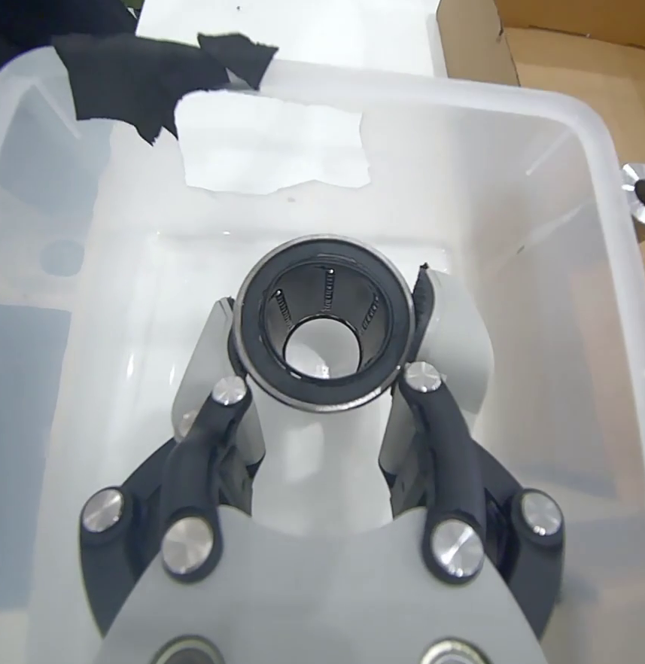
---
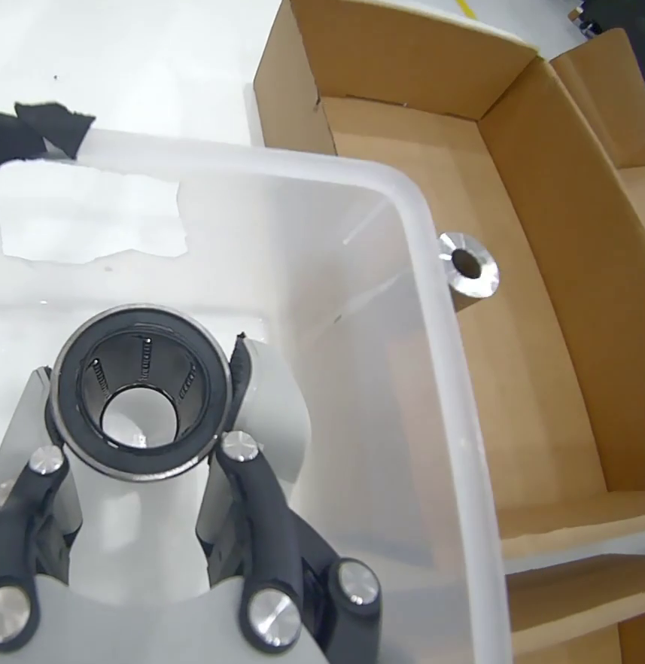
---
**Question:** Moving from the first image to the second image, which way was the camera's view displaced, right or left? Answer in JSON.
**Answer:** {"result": "right"}

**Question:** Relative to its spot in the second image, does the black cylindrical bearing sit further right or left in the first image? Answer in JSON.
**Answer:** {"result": "right"}

